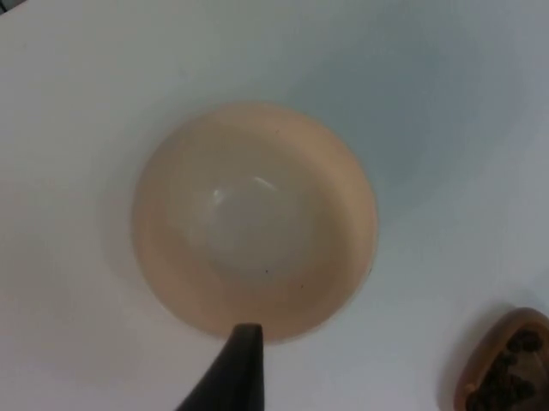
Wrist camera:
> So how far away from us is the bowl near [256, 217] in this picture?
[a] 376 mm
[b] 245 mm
[a]
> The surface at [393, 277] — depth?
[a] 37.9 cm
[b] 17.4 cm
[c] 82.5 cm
[a]
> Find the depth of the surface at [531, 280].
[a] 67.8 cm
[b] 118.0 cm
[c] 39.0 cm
[c]
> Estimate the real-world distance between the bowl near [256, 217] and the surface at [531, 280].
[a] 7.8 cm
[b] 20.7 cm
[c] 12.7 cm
[b]
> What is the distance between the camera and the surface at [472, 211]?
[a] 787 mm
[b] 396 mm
[b]
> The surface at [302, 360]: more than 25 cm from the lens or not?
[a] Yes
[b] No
[a]
